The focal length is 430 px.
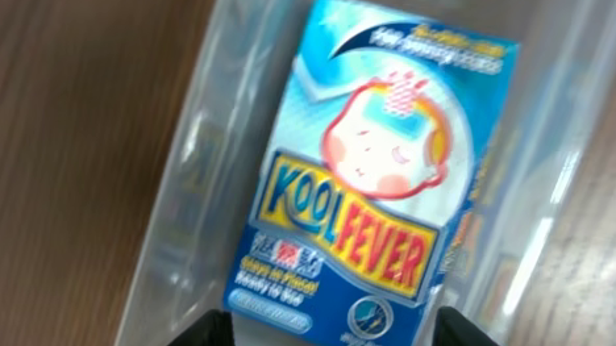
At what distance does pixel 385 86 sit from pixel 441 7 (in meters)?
0.065

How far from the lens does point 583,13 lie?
21.9 cm

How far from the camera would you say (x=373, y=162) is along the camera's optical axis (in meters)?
0.211

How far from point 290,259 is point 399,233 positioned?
0.057 meters

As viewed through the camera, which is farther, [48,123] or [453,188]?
[48,123]

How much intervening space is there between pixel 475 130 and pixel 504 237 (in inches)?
2.69

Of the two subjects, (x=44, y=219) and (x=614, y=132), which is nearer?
(x=614, y=132)

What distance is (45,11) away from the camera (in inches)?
11.11

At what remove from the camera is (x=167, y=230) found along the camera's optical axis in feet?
0.889

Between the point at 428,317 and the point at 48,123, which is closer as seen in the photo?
the point at 428,317

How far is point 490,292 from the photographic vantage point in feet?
0.763

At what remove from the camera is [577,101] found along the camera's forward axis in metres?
0.221

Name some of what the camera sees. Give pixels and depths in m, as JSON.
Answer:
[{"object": "container", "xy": [180, 244], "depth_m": 0.269}]

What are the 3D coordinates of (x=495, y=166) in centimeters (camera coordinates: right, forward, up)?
(10.3, 23.0, 0.4)

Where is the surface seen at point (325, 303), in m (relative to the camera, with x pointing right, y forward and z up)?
(0.009, 0.216, -0.066)

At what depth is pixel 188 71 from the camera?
0.869 feet

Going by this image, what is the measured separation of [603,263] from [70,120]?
32.9 centimetres

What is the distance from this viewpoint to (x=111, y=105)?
27.6 centimetres
